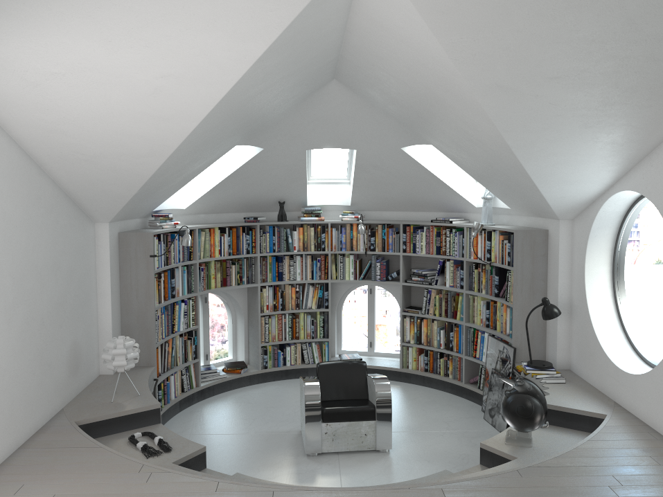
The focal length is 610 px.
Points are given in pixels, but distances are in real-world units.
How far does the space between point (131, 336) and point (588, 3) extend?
5.05 metres

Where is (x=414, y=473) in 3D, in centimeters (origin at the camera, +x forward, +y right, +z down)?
(544, 73, 196)

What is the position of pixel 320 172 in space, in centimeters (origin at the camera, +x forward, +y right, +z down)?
(2090, -38, -262)

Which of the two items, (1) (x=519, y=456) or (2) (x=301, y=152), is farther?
(2) (x=301, y=152)

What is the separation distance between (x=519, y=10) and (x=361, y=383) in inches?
163

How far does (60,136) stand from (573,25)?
330 cm

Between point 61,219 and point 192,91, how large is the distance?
206 centimetres

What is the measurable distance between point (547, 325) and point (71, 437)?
4531mm

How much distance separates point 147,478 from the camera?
3.86 metres

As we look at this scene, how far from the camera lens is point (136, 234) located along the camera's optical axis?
6.11m

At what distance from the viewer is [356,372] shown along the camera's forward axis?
6.28 m

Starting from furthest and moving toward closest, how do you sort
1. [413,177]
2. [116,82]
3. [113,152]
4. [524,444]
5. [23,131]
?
[413,177], [524,444], [113,152], [23,131], [116,82]

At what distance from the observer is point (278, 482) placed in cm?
528

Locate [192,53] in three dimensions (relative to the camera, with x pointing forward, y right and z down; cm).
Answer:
(331, -76, -107)

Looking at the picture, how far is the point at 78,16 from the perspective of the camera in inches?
118

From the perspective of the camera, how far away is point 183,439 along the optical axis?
488cm

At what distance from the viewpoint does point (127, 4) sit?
293 cm

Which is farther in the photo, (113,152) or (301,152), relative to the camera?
(301,152)

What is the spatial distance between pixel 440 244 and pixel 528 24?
14.7 feet

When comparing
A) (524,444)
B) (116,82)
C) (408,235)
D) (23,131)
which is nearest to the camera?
(116,82)

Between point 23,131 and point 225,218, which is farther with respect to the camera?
point 225,218

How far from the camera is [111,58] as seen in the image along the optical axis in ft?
11.0

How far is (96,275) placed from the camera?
19.2 feet
